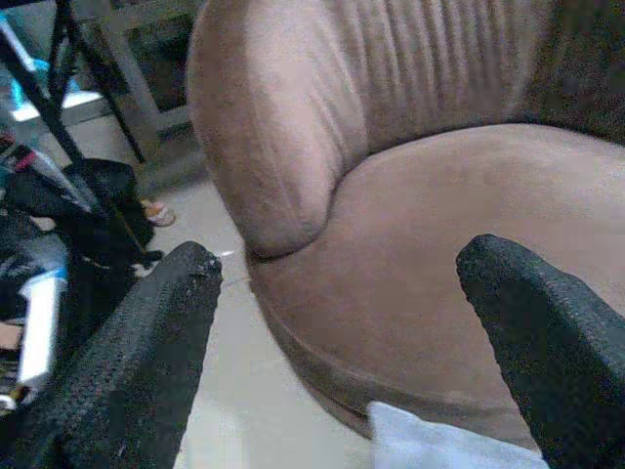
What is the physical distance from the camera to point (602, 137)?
73.6 cm

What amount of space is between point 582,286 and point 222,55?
0.523m

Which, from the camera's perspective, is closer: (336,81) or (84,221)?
(336,81)

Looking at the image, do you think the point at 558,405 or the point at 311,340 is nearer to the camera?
the point at 558,405

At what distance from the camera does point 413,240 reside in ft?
1.895

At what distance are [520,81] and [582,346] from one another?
2.728 feet

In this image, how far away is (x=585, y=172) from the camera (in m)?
0.648

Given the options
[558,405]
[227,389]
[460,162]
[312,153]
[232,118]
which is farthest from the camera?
[227,389]

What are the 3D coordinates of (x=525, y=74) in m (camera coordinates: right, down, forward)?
(0.396, -0.306, 0.741)

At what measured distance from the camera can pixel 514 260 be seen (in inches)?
3.35

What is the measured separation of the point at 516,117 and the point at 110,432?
0.899 meters

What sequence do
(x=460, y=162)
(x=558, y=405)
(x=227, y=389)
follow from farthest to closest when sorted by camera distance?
(x=227, y=389), (x=460, y=162), (x=558, y=405)

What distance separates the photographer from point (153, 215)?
1.232 meters

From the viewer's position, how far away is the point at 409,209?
0.629m

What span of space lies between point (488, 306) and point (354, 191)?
621 millimetres

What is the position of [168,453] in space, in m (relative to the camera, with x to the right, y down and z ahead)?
(-0.028, 0.041, 0.074)

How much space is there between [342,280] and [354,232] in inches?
3.71

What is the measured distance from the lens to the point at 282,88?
1.751 ft

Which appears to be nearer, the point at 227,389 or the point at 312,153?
the point at 312,153

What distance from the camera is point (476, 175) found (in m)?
0.667

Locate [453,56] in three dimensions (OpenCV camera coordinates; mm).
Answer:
(250, -328, 715)

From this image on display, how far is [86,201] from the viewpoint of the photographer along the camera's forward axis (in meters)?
1.053

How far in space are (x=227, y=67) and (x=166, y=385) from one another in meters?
0.498
